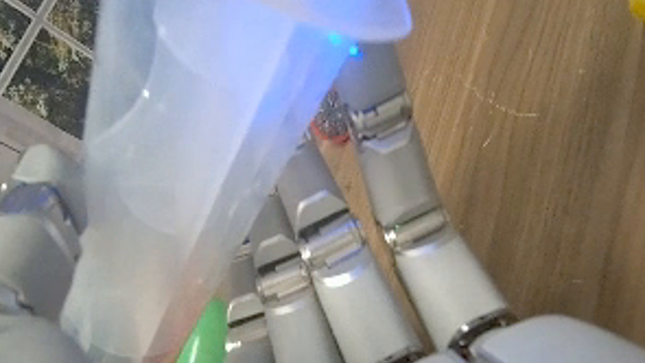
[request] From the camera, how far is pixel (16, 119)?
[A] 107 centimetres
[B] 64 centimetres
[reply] [B]
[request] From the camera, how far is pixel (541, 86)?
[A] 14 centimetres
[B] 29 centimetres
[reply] [B]
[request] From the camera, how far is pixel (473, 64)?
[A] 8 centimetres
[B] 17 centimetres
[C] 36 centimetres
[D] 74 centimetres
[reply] [C]
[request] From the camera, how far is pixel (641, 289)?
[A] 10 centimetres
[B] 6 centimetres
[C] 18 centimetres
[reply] [C]
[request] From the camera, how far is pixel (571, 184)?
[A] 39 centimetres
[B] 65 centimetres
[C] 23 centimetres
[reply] [C]
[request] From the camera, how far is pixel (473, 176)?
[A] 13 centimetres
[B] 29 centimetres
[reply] [B]
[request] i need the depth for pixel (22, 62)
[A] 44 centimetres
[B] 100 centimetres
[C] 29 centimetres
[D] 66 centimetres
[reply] [D]
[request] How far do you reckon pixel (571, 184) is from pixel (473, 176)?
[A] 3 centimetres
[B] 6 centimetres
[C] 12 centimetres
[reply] [B]
